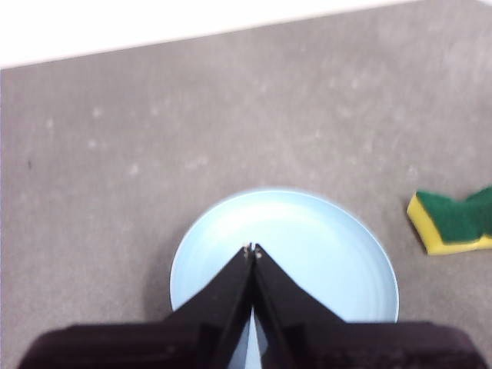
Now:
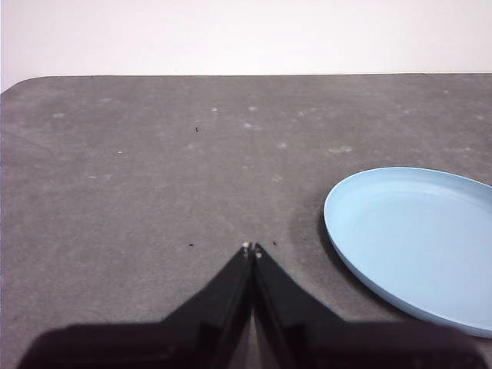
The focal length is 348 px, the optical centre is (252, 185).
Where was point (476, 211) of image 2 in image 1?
[316, 227]
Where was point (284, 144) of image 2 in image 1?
[136, 168]
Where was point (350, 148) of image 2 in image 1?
[207, 159]
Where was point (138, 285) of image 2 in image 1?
out of view
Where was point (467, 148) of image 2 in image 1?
[317, 134]
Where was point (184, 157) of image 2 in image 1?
[17, 218]
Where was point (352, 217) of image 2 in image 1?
[204, 267]
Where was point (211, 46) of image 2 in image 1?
[30, 27]
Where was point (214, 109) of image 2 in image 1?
[50, 124]
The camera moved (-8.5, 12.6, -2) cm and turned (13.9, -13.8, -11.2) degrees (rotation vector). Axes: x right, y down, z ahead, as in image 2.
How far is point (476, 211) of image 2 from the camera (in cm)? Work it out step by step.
Match in image 1: (316, 227)
Lens distortion: small
Without the rotation = (316, 227) rotated by (-13.9, 13.8, 11.2) degrees = (396, 347)
Disparity in y = 347 - 211 = 136 px
Pixels from centre = 347 - 185 = 162 px
Depth = (focal length * move down - pixels from centre * move ahead) / disparity = (348 * 12.6 - 162 * (-2)) / 136 = (4384.8 - (-324)) / 136 = 4708.8 / 136 = 34.6 cm
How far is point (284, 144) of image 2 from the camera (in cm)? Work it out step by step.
Match in image 1: (136, 168)
Lens distortion: small
Without the rotation = (136, 168) rotated by (-13.9, 13.8, 11.2) degrees = (220, 238)
Disparity in y = 238 - 144 = 94 px
Pixels from centre = 238 - 185 = 53 px
Depth = (focal length * move down - pixels from centre * move ahead) / disparity = (348 * 12.6 - 53 * (-2)) / 94 = (4384.8 - (-106)) / 94 = 4490.8 / 94 = 47.8 cm
